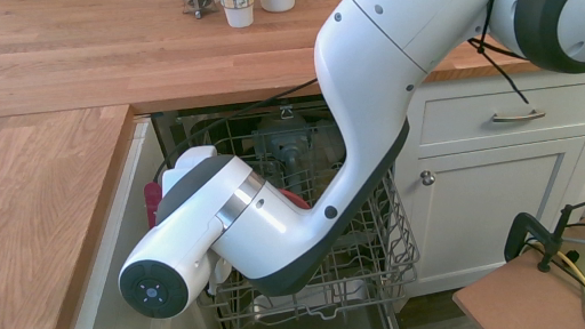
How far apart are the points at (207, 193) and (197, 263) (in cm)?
6.9
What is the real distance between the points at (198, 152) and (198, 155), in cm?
1.3
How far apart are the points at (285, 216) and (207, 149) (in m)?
0.213
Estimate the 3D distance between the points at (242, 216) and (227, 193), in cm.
2.8
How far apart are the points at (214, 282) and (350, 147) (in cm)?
33.8
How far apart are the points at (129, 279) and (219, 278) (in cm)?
21.5
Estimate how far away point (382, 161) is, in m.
0.426
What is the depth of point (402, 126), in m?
0.419
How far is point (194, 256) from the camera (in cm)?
44.2
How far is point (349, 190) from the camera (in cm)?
44.5
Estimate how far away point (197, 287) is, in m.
0.451
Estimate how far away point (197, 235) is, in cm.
44.6
